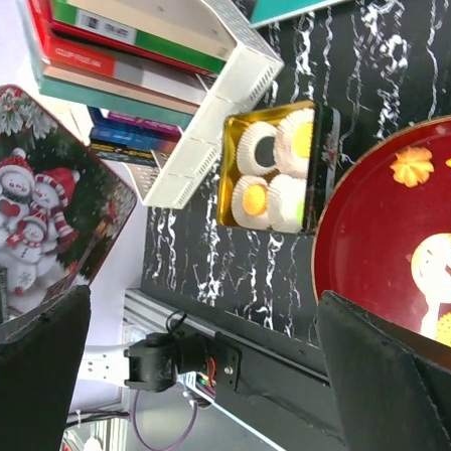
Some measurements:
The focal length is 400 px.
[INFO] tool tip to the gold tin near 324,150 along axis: 32.7 centimetres
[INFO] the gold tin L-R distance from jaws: 15.4 centimetres to the right
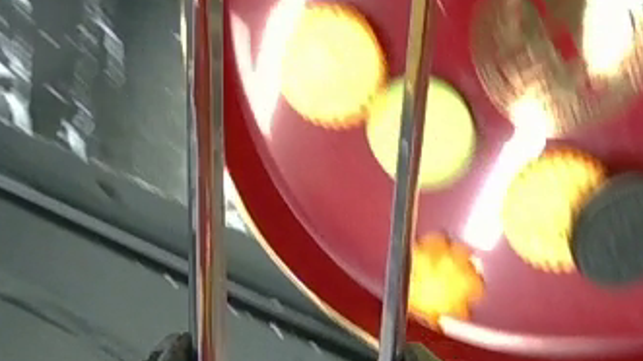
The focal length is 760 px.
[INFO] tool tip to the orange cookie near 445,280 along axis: 13.2 centimetres
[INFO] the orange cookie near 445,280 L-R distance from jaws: 6.5 centimetres to the right
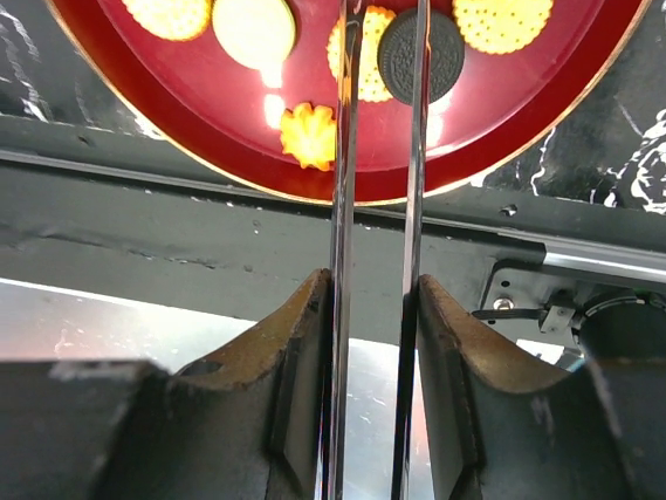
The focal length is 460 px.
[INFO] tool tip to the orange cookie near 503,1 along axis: 14.0 centimetres
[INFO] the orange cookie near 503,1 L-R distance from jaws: 6.2 centimetres to the right
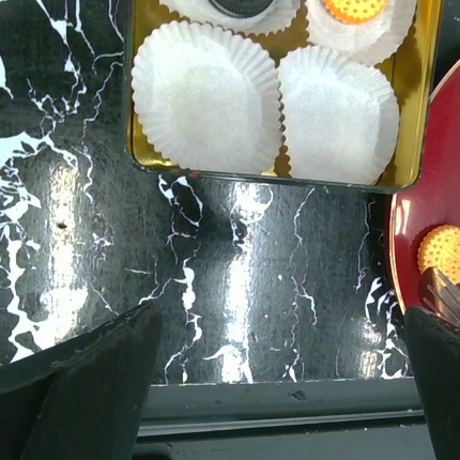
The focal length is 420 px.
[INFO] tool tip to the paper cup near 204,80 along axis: 16.4 centimetres
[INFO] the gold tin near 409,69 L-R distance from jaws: 7.8 centimetres to the right
